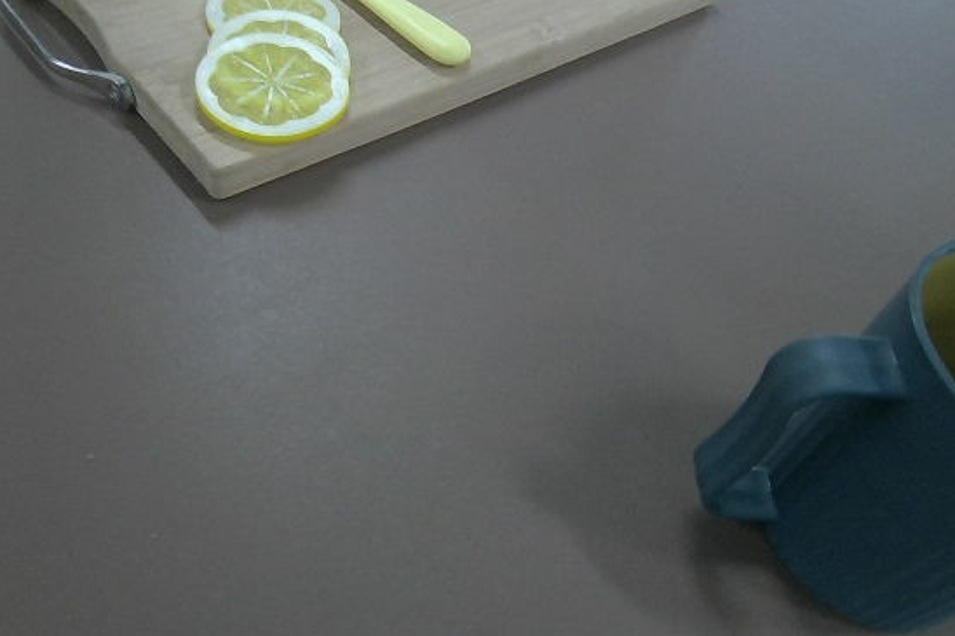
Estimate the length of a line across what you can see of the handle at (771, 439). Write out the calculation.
True size ≈ 7.0 cm
Endpoints: (705, 503), (877, 338)
Apparent size = √((877 - 705)² + (503 - 338)²) = 238 px
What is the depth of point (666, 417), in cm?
28.7
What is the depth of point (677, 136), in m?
0.390
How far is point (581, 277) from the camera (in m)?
0.320
